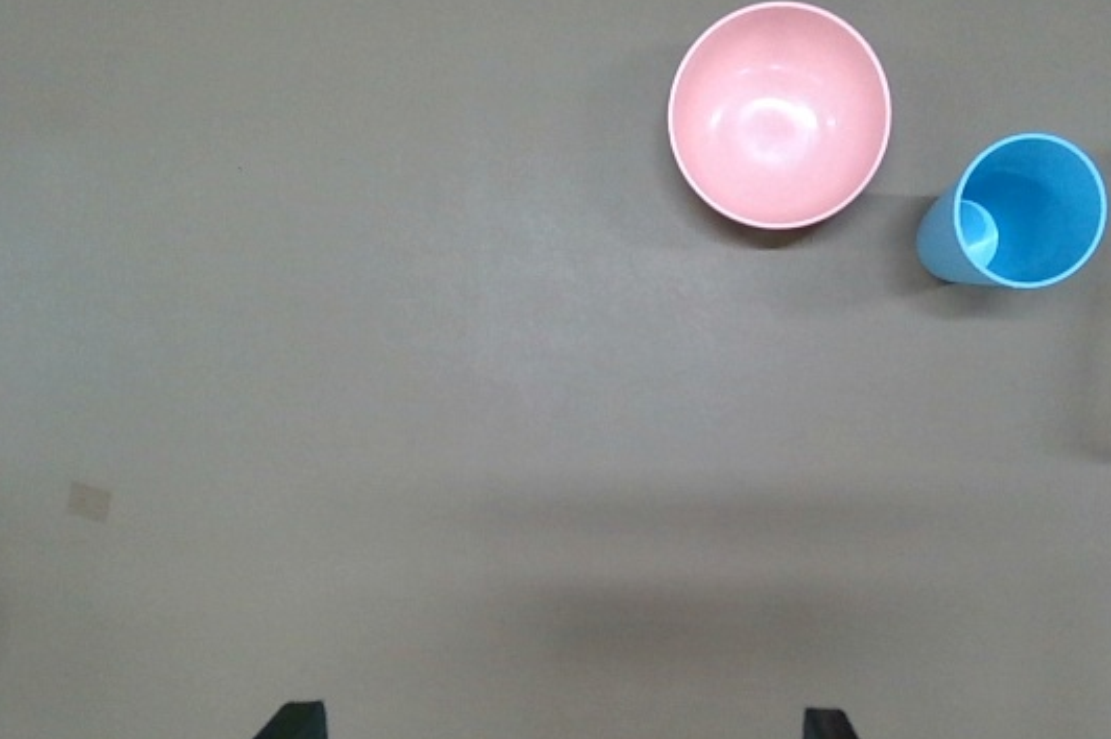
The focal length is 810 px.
<question>How wide does the pink bowl located at x=779, y=92 measure?</question>
<answer>13.9 centimetres</answer>
